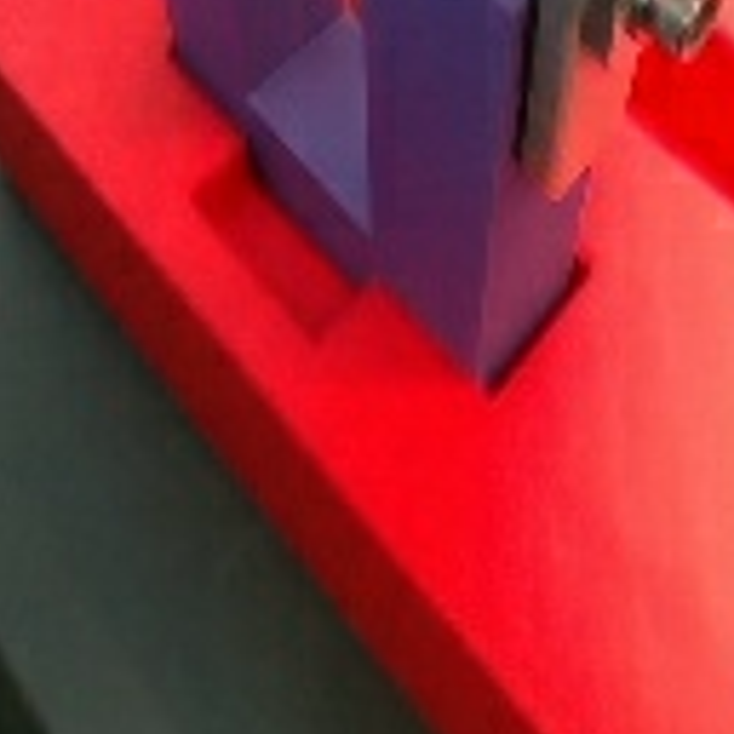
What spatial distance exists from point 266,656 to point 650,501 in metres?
0.09

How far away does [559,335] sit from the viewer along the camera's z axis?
18.1cm

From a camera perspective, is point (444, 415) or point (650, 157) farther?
point (650, 157)

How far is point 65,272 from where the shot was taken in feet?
0.83

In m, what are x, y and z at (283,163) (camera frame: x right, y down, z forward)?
(-0.018, -0.034, 0.196)

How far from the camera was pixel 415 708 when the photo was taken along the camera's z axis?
0.20 metres

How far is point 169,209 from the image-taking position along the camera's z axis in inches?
7.68

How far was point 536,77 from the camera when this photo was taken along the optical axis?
4.77 inches

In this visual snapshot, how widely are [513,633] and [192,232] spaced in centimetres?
9.1

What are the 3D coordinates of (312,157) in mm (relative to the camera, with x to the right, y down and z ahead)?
(-11, -33, 189)

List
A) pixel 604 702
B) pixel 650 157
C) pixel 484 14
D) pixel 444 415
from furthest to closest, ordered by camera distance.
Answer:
pixel 650 157 → pixel 444 415 → pixel 604 702 → pixel 484 14

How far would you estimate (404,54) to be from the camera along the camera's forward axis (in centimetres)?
13.9

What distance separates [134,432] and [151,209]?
5.5 cm

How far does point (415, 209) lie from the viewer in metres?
0.16

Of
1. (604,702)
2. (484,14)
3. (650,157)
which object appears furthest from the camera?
(650,157)

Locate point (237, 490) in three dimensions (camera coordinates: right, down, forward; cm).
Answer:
(-3.1, 2.2, 22.7)

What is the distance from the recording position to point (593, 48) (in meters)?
0.11

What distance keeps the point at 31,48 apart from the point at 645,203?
147mm

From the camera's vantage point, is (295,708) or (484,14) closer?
(484,14)

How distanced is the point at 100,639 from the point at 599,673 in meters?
0.12

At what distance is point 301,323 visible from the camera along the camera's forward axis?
0.637 feet

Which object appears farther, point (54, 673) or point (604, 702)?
point (54, 673)

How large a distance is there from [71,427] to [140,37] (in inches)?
2.99
